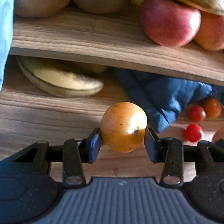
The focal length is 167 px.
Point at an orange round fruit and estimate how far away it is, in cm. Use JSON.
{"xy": [124, 127], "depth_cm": 13.0}
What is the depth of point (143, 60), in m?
0.153
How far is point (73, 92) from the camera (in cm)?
16.7
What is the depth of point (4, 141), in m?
0.135
